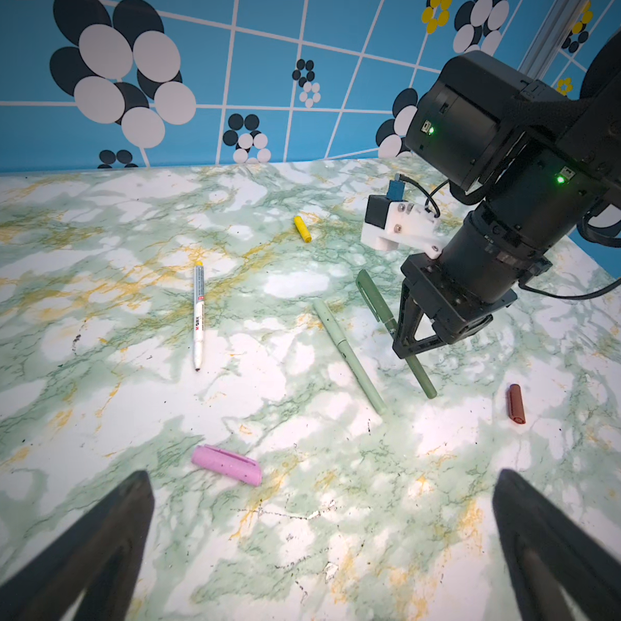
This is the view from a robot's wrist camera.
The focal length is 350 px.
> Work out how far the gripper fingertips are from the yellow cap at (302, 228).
Approximately 40.7 centimetres.
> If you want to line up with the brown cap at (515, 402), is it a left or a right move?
Right.
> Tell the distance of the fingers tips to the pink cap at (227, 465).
Approximately 21.3 centimetres.
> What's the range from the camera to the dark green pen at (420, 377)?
Approximately 36.4 centimetres.
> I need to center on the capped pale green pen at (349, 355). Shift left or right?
Right.
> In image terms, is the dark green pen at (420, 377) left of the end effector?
No.
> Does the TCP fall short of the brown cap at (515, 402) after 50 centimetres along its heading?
No.
